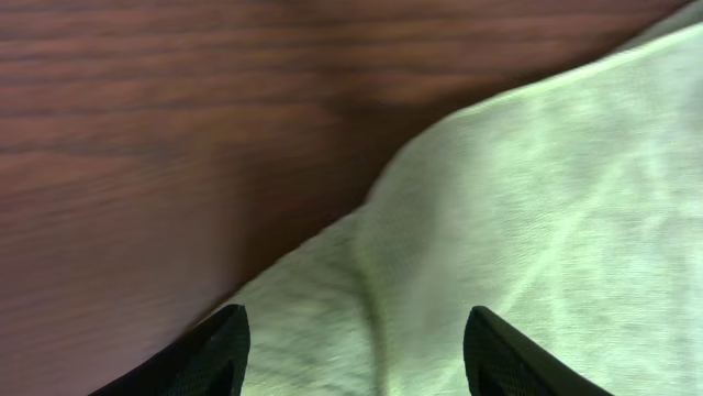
Is the spot at (682,98) or the spot at (452,183) the nearer one? Answer: The spot at (452,183).
Give me the direct distance from the spot at (452,183) to the spot at (453,334). Roughly is fine. Answer: 65 mm.
how far away is the spot at (255,301) from the camera in this shot
Roughly is fine. Answer: 143 mm.
Let me know the depth of the spot at (567,210). Roughly is fine. Answer: 164 mm.
Please report the distance between the lens and the spot at (426,263). Roughly is fine. Answer: 152 mm.
What's the distance from my viewpoint to the spot at (110,194)? Roughly is fine. Answer: 144 mm.
Depth to the spot at (453,334), please. Roughly is fine. Answer: 153 mm.
